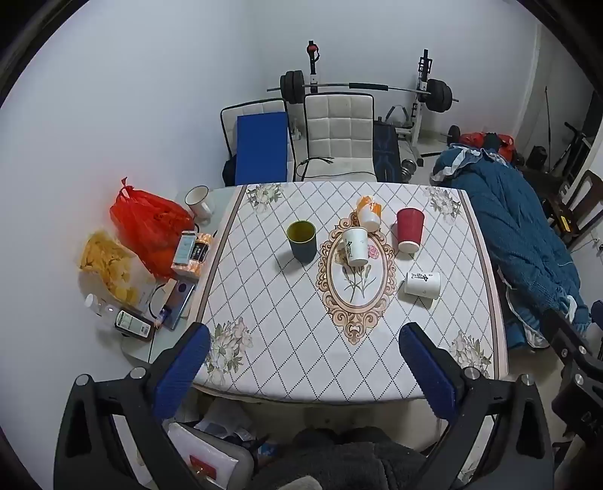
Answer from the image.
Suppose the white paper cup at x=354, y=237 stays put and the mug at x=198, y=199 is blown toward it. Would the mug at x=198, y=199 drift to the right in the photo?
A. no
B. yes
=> B
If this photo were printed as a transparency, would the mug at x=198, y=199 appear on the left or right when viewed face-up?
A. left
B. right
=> A
